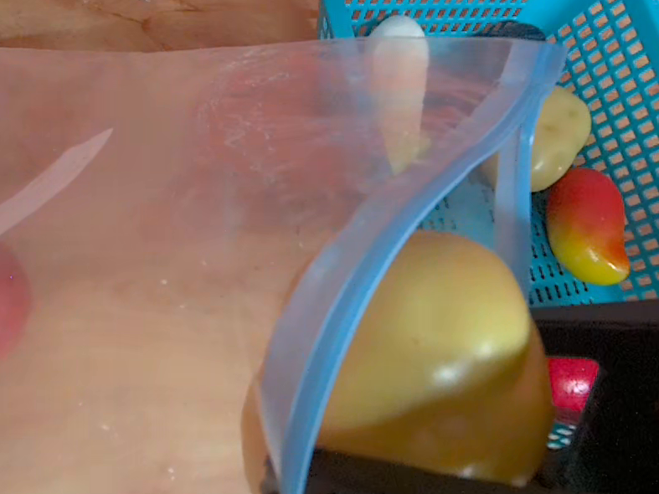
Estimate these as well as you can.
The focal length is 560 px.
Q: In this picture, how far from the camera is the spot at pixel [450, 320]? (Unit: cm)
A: 11.7
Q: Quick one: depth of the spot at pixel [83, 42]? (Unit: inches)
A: 14.2
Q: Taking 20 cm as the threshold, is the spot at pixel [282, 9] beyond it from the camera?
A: Yes
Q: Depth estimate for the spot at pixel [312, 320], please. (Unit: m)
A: 0.101
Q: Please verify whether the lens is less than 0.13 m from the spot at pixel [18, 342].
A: No
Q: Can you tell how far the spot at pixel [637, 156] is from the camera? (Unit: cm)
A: 42.8
